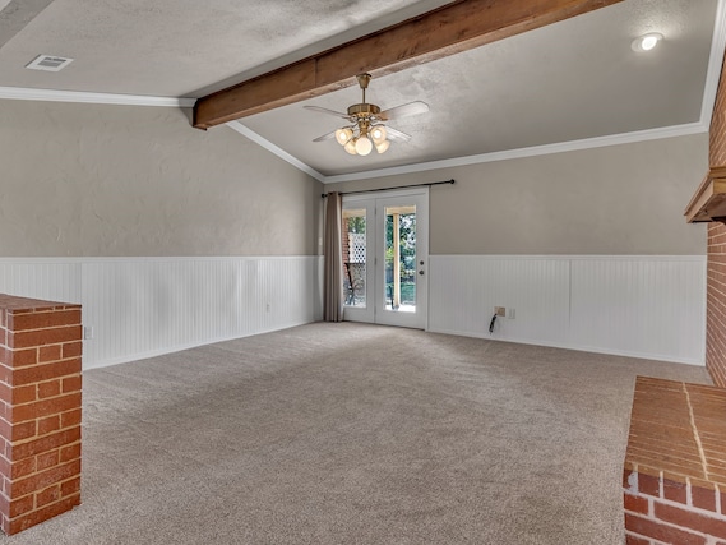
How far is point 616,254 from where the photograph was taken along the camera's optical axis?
4851mm

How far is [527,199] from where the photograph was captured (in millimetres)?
5401

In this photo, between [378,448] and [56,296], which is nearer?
[378,448]

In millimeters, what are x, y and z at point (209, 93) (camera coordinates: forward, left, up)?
(4752, 1668, 1947)

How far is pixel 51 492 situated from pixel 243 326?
4.02 m

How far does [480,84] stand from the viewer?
4142mm

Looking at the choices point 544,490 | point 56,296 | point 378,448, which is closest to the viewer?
point 544,490

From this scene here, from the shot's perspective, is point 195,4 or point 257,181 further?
point 257,181

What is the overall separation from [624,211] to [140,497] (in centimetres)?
510

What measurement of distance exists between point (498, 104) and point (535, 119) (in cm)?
52

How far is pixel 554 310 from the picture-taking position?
5.24m

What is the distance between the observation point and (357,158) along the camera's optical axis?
6.32 metres

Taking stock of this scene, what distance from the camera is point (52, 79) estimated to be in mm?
3745

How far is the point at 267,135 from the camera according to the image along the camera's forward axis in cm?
587

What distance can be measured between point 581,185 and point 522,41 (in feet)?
7.28

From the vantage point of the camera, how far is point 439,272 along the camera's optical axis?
616cm

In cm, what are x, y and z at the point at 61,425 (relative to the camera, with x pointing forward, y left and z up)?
(184, 127, -65)

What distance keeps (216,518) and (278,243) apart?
480 centimetres

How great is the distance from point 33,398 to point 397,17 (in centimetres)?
321

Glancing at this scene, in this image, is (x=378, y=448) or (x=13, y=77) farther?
(x=13, y=77)

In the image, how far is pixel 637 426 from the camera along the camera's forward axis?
5.56 ft

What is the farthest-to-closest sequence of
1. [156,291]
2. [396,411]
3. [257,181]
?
[257,181], [156,291], [396,411]

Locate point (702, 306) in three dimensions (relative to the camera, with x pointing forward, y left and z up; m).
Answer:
(4.39, -3.41, -0.35)
